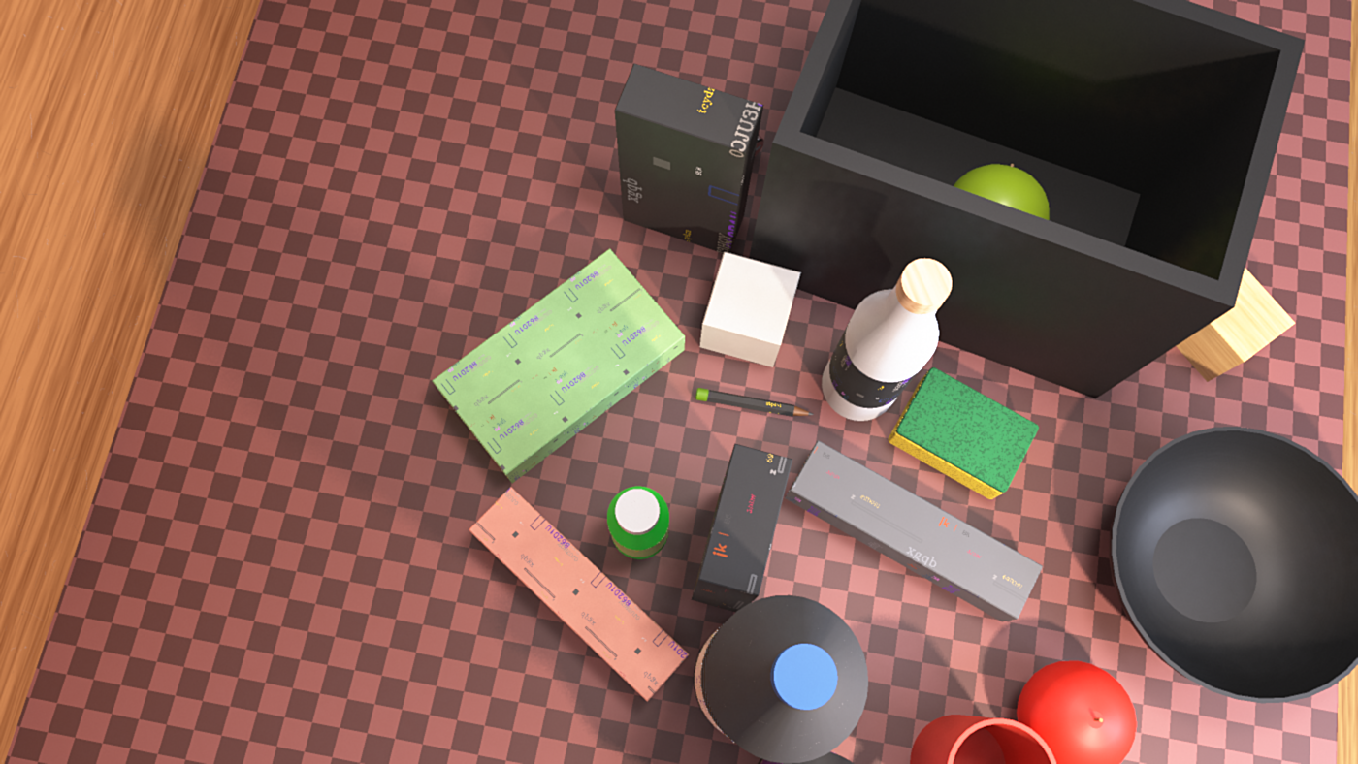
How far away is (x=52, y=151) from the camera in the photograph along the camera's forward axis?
71.6 cm

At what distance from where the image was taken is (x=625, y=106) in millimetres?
734

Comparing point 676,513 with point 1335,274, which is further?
point 1335,274

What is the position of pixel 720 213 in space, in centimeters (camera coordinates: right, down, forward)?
(3.2, -12.9, 83.0)

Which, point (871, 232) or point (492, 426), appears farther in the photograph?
point (492, 426)

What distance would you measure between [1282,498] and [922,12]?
1.505 feet

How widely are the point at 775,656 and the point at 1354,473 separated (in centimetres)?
130.9

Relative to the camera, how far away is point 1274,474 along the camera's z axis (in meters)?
0.821

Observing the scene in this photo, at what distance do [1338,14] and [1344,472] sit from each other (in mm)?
767

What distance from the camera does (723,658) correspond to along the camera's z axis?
1.886ft

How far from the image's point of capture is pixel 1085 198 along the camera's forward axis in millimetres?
918

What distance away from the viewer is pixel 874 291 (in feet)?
2.757

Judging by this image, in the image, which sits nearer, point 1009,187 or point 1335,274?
point 1009,187

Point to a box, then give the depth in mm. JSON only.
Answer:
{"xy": [685, 157], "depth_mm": 763}

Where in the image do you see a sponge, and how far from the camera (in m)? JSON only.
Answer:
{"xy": [963, 433], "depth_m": 0.825}

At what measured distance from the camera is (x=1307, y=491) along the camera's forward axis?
81.2 cm

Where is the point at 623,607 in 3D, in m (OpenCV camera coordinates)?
(-0.041, 0.164, 0.789)

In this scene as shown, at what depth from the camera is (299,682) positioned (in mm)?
805

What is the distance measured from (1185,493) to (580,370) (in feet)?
1.569
